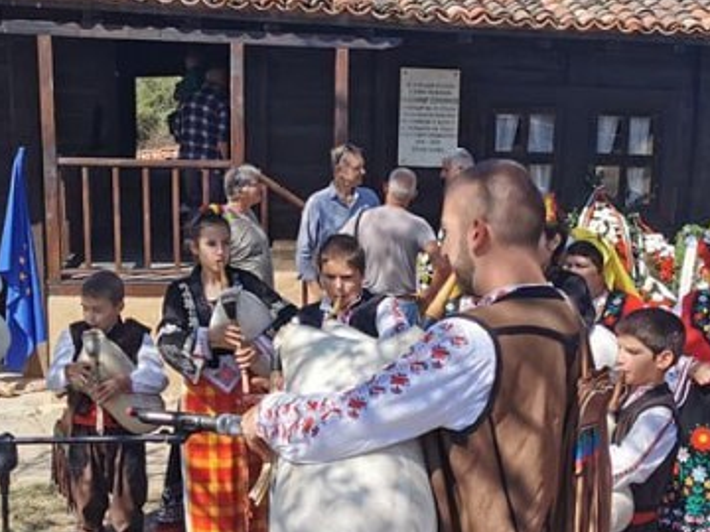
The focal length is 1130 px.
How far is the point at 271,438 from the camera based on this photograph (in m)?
2.24

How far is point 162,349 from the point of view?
4.98 m

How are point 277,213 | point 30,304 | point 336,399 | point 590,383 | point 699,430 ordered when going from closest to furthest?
point 336,399, point 590,383, point 699,430, point 30,304, point 277,213

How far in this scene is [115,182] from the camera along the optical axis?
982 cm

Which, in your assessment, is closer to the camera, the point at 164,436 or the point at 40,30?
the point at 164,436

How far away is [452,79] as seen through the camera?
38.2ft

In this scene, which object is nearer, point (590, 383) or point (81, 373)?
point (590, 383)

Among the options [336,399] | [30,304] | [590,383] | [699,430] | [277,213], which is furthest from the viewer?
[277,213]

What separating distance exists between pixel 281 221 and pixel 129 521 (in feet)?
21.9

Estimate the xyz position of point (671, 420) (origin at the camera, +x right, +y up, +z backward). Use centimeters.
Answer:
(112, -54, -390)

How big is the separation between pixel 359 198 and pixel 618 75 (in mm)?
4734

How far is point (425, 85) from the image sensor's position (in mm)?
11626

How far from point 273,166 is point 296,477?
9480 millimetres

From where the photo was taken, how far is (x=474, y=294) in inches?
95.6

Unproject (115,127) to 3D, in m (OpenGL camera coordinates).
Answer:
(-2.62, 1.50, -12.70)

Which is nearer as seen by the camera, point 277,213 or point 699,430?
point 699,430

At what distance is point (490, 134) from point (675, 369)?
23.5 feet

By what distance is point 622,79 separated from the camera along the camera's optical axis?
39.4ft

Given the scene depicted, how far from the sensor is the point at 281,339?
8.01ft

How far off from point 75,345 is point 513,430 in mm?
3257

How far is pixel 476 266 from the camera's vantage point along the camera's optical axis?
7.84 ft

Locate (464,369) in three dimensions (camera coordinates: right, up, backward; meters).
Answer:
(0.21, -0.20, -2.17)

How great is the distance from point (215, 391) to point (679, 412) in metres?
2.08
